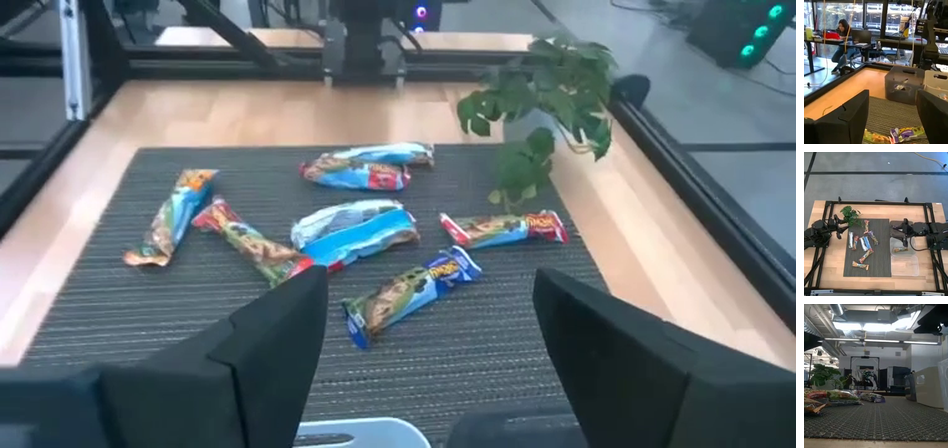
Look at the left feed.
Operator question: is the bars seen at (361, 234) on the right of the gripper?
No.

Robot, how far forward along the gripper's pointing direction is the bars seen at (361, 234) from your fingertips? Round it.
25 cm.

